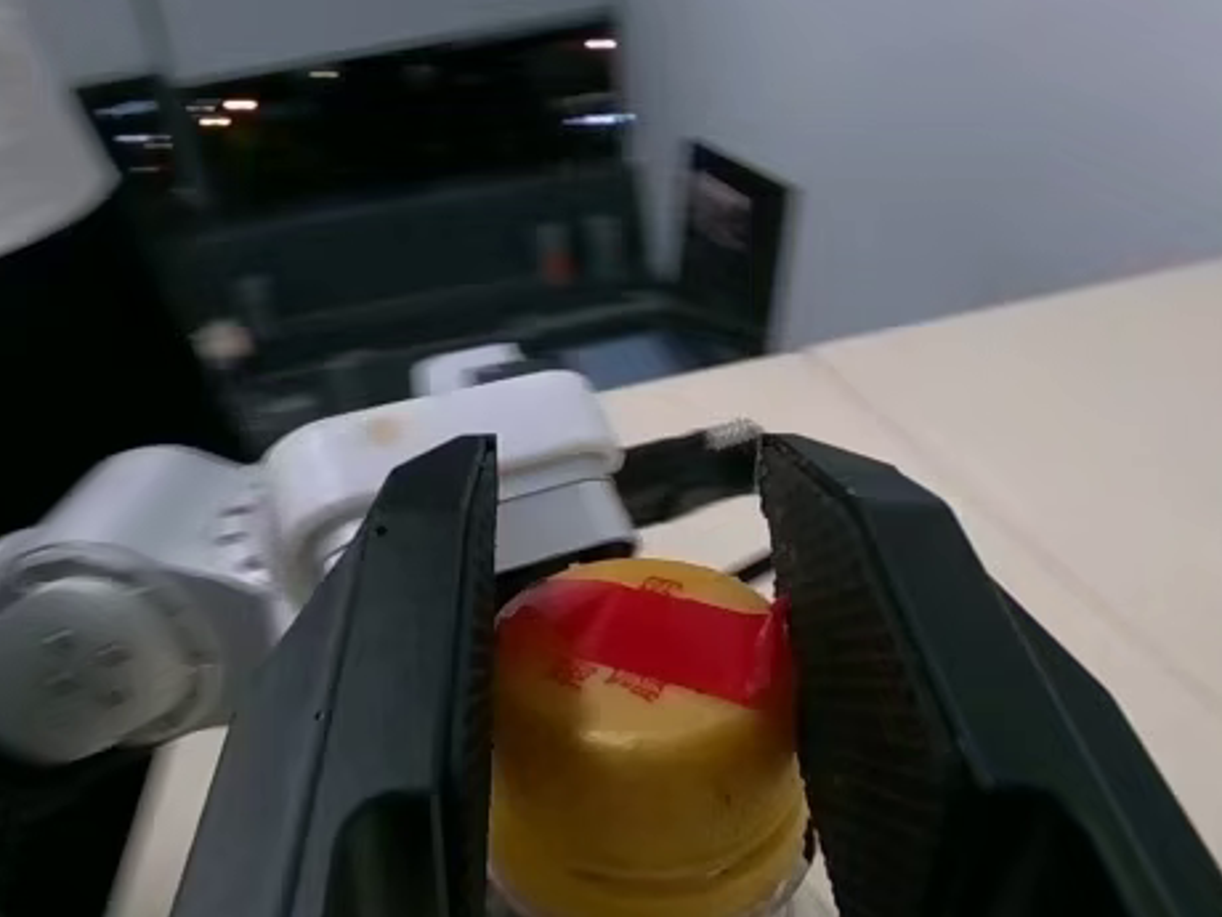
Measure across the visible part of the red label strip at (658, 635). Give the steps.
Physical span ≈ 2.5 cm
Opposite edges: (511, 610), (786, 658)
Span in the image = √((786 − 511)² + (658 − 610)²) = 279 px
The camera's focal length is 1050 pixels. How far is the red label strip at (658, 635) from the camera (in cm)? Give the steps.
Distance = focal length × physical span ÷ span in the image = 1050 × 2.5 ÷ 279 = 9.4 cm
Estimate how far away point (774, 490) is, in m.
0.094
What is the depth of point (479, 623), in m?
0.072
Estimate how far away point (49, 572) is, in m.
0.219
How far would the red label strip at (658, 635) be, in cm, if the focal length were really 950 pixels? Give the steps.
Distance = focal length × physical span ÷ span in the image = 950 × 2.5 ÷ 279 = 8.5 cm
